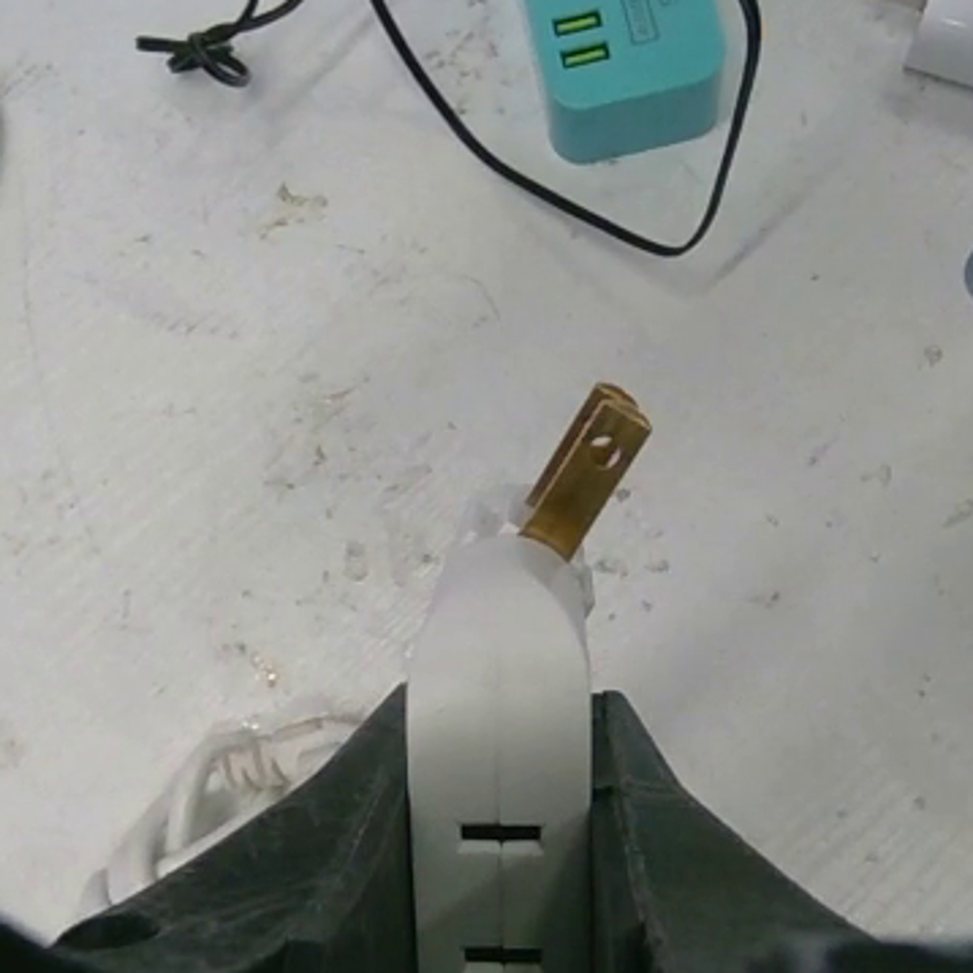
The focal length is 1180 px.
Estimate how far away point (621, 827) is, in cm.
9.7
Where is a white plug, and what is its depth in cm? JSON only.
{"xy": [501, 623], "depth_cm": 10.7}
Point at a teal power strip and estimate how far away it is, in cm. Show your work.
Position in the image: (610, 20)
Edges: (534, 40), (718, 6)
Apparent size = sqrt((718 - 534)**2 + (40 - 6)**2) = 187 px
True size ~ 4.9 cm
Distance = focal length * true size / apparent size = 1180 * 4.9 / 187 = 30.9 cm
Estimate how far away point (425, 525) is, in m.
0.330
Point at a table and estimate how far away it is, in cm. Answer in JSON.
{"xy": [229, 346], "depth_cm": 33.8}
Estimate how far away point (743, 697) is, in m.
0.320
